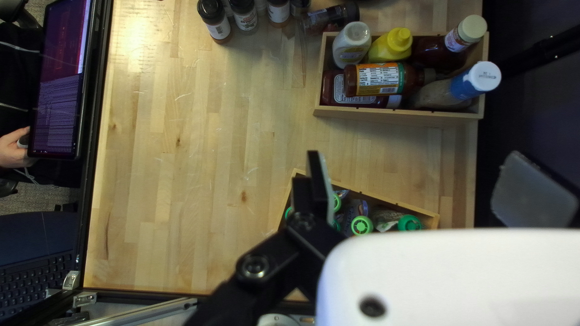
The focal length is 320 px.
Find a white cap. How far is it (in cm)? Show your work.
Location: (484, 75)
Endpoints: (472, 66), (496, 86)
Size in the image = √((496 − 472)² + (86 − 66)²) = 31 px
Real size ≈ 4.3 cm
Depth = focal length × real size / size in the image = 320 × 4.3 / 31 = 44.4 cm
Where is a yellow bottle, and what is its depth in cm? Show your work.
Location: (389, 49)
Endpoints: (370, 47), (411, 42)
Size in the image = √((411 − 370)² + (47 − 42)²) = 41 px
Real size ≈ 6.6 cm
Depth = focal length × real size / size in the image = 320 × 6.6 / 41 = 51.5 cm
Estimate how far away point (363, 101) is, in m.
0.560
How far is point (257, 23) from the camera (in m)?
0.634
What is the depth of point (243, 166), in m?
0.639
